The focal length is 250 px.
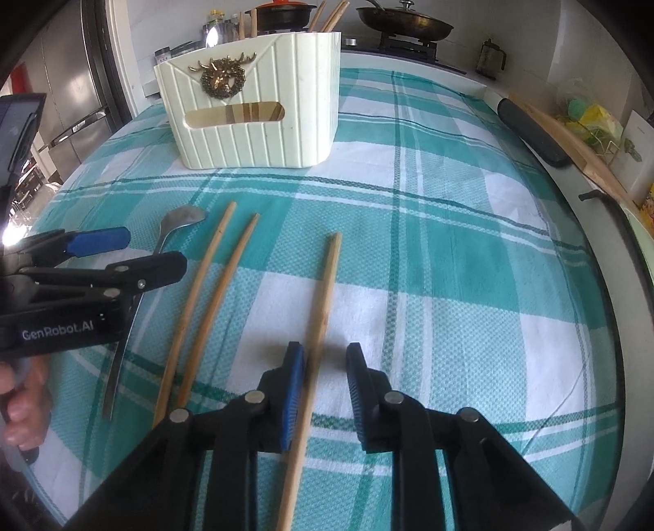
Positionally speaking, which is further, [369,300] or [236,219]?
[236,219]

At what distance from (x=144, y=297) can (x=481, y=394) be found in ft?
0.720

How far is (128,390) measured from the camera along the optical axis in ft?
0.352

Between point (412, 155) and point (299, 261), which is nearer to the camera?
point (299, 261)

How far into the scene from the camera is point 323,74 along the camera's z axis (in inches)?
5.55

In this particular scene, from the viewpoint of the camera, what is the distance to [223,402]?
111mm

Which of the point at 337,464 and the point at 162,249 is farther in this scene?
the point at 162,249

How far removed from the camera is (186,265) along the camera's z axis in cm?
13.3

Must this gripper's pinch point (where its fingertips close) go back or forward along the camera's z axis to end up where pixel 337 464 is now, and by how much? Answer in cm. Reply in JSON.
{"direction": "back", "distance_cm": 3.3}

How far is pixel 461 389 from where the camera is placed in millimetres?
113

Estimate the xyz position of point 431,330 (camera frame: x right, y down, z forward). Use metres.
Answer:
(0.061, 0.027, 0.132)

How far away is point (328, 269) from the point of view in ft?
0.491

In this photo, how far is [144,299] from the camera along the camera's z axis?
0.458 feet

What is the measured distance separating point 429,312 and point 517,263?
100 mm

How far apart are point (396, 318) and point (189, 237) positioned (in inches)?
6.12

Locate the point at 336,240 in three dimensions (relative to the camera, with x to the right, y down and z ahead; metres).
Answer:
(0.009, -0.028, 0.163)

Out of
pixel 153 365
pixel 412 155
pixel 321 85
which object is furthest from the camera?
pixel 412 155

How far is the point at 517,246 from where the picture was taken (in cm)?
16.5

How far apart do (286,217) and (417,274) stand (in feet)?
0.322

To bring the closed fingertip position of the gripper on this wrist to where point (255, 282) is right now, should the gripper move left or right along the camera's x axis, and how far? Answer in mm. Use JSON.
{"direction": "left", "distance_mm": 42}

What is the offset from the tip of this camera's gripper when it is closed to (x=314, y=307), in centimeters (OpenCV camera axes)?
(-0.6, -2.3, 1.0)

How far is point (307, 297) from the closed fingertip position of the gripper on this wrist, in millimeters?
33

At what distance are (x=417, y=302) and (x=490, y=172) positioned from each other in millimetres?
210

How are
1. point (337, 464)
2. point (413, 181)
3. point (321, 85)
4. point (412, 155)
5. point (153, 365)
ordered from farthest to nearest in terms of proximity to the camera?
point (412, 155) > point (413, 181) > point (321, 85) > point (153, 365) > point (337, 464)

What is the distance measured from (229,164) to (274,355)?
0.184 metres

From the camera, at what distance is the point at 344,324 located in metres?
0.135

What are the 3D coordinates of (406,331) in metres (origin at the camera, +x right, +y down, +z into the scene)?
(0.046, 0.027, 0.132)
